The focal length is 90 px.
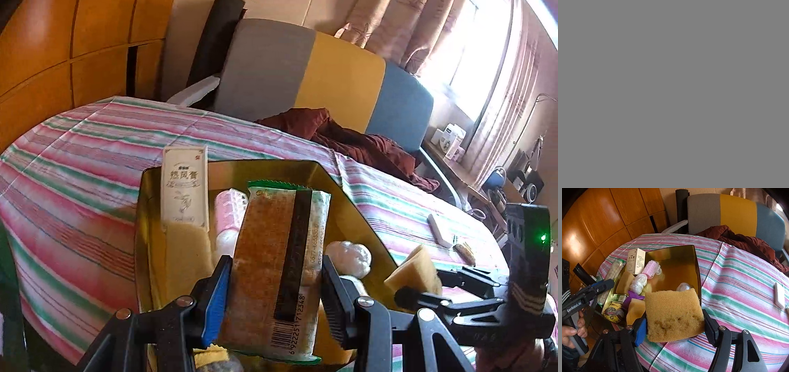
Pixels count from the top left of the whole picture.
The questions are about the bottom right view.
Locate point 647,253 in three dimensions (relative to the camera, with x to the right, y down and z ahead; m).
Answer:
(-0.111, -0.135, 0.320)

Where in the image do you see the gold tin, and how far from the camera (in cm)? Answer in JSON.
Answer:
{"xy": [687, 256], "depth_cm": 30.5}

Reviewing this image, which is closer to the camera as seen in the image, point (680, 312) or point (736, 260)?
point (680, 312)

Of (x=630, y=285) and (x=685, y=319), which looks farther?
(x=630, y=285)

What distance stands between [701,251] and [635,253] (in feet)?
0.825

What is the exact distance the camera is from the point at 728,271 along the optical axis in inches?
9.49

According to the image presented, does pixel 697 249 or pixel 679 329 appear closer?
pixel 679 329

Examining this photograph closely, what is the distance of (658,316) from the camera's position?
0.091m

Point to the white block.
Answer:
[779,295]

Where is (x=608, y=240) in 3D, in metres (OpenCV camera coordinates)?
(-0.671, -0.479, 0.597)

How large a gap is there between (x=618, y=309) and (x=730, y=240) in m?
0.598

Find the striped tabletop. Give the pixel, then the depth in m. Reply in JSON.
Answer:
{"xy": [739, 280], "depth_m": 0.212}

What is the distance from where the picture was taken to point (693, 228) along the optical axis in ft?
2.660

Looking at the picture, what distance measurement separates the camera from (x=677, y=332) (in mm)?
87

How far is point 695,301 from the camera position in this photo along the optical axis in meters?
0.100

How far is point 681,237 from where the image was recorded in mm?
439

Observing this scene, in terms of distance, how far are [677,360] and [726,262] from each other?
0.332 m

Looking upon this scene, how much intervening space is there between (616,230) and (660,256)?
792 mm

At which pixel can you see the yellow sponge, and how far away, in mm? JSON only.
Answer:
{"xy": [674, 315], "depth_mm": 92}

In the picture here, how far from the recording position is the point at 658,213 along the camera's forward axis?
90.9 cm

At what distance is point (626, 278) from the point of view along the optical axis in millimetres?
246
